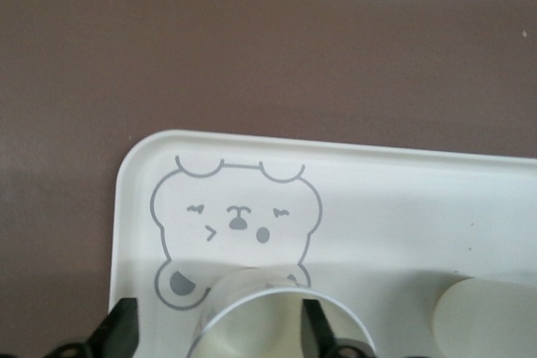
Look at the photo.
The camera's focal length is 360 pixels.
Query: how far is the cup at [484, 319] in front of gripper along the direction its pointing
Result: 3.0 cm.
Query: How much farther forward along the gripper's axis is the tray at [378, 227] than the fingertips?
Result: 6.7 cm.
Query: Looking at the image, is the cup at [484, 319] situated on the gripper's left or right?
Result: Right.
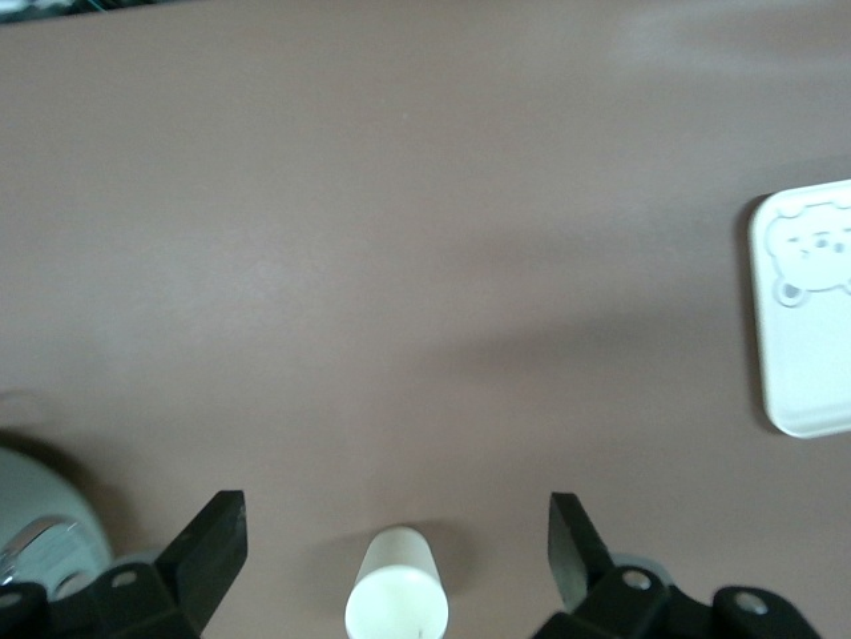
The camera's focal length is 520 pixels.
Query: how far is the cup at [396, 599] in front of gripper along the direction its pointing
Result: 20.9 cm.
Query: Looking at the image, is the cup at [396, 599] situated on the gripper's left or right?
Result: Left.
